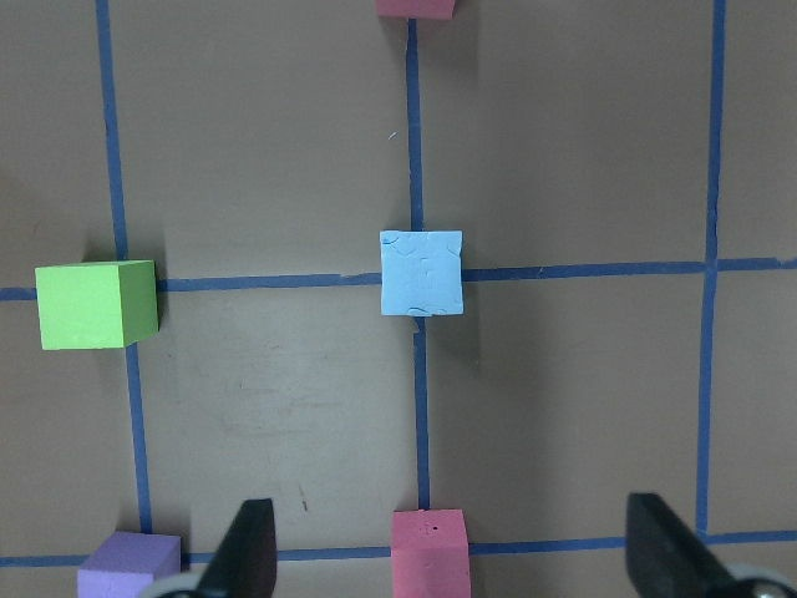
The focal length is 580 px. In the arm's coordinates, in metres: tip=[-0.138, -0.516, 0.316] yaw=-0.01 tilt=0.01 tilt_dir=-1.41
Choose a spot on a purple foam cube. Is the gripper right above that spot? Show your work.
Purple foam cube: pixel (128, 561)
Where the gripper would land: (416, 327)
Offset right in the picture ~ -0.228 m
Offset up in the picture ~ -0.177 m
Picture right, in the arm's axes = (cos(yaw), sin(yaw)) = (cos(-0.01), sin(-0.01)) = (1.000, -0.010)
Picture up, in the arm's axes = (-sin(yaw), cos(yaw)) = (0.010, 1.000)
Move = offset right * picture right + offset up * picture up = -0.228 * (1.000, -0.010) + (-0.177) * (0.010, 1.000) = (-0.230, -0.175) m
Goal = tip + move = (-0.138, -0.516) + (-0.230, -0.175) = (-0.368, -0.691) m
Length of the move = sqrt((-0.230)**2 + (-0.175)**2) = 0.289 m
Lined up (within 0.02 m)? 0.289 >= 0.02, so no
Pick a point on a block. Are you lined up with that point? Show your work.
Block: pixel (95, 304)
Where the gripper would land: (416, 327)
Offset right in the picture ~ -0.228 m
Offset up in the picture ~ 0.029 m
Picture right, in the arm's axes = (cos(yaw), sin(yaw)) = (cos(-0.01), sin(-0.01)) = (1.000, -0.010)
Picture up, in the arm's axes = (-sin(yaw), cos(yaw)) = (0.010, 1.000)
Move = offset right * picture right + offset up * picture up = -0.228 * (1.000, -0.010) + 0.029 * (0.010, 1.000) = (-0.228, 0.031) m
Goal = tip + move = (-0.138, -0.516) + (-0.228, 0.031) = (-0.366, -0.485) m
Length of the move = sqrt((-0.228)**2 + 0.031**2) = 0.230 m
Lined up (within 0.02 m)? 0.230 >= 0.02, so no
